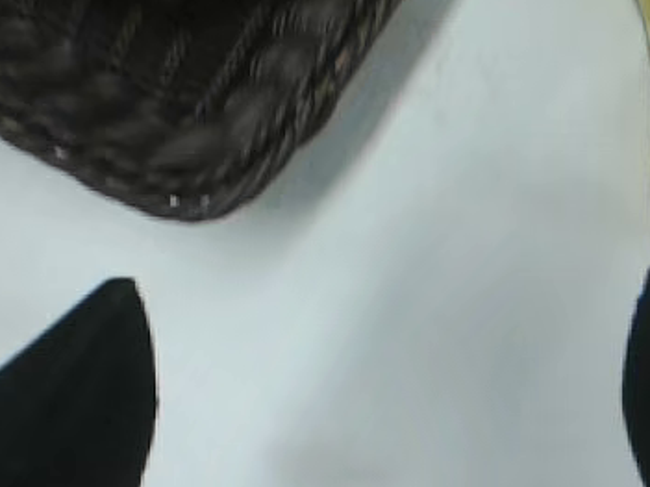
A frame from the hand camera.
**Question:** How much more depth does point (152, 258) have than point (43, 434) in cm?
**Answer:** 27.6 cm.

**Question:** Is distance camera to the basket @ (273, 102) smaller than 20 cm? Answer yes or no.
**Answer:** No.

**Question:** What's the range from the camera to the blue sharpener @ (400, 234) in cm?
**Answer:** I can't see the blue sharpener here.

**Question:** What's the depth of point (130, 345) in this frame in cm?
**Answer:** 11.3 cm.

